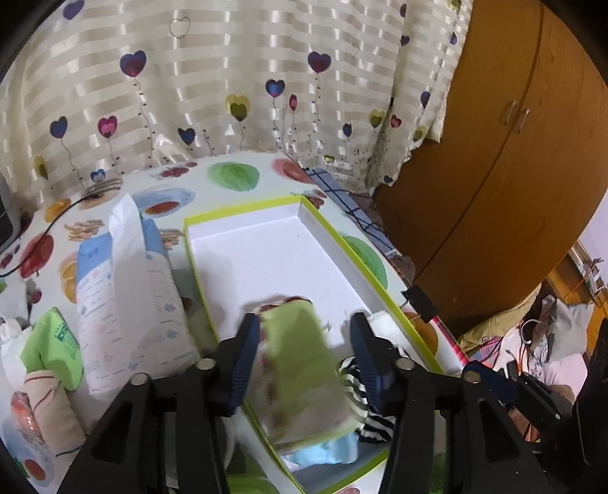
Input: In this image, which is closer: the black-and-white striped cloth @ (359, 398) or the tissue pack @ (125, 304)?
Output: The tissue pack
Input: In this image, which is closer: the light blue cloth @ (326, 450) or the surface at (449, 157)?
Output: The light blue cloth @ (326, 450)
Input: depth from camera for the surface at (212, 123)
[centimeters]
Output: Around 45.7 centimeters
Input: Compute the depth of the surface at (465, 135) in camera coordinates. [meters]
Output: Around 0.589 meters
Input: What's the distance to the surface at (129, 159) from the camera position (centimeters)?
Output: Around 38.1 centimeters
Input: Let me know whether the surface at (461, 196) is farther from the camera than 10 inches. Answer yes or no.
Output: Yes
